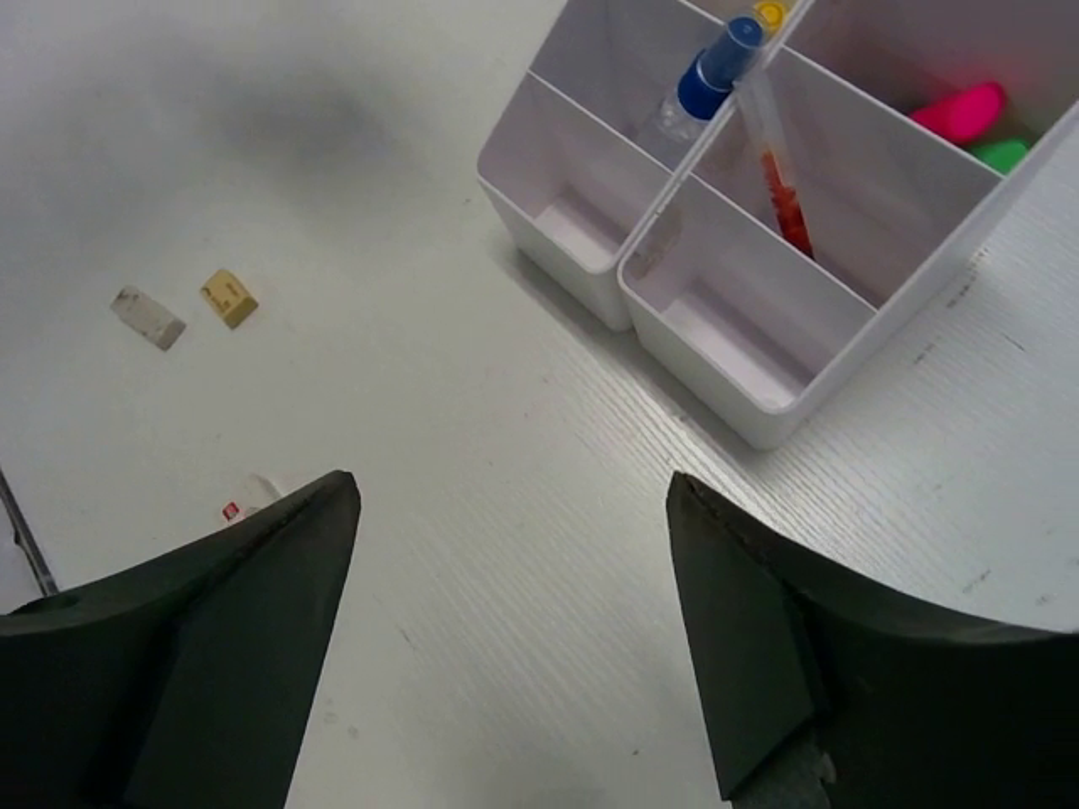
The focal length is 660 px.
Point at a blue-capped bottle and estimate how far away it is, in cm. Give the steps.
Pixel: (676, 125)
Edge pixels: (686, 72), (722, 100)
Size in the image = √((722 - 686)² + (100 - 72)²) = 46 px
True size ≈ 1.9 cm
Depth = focal length × true size / size in the image = 660 × 1.9 / 46 = 27.3 cm
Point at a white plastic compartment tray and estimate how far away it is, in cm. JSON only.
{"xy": [680, 257], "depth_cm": 31.3}
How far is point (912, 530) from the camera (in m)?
0.290
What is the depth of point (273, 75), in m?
0.476
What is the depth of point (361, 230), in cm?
41.4
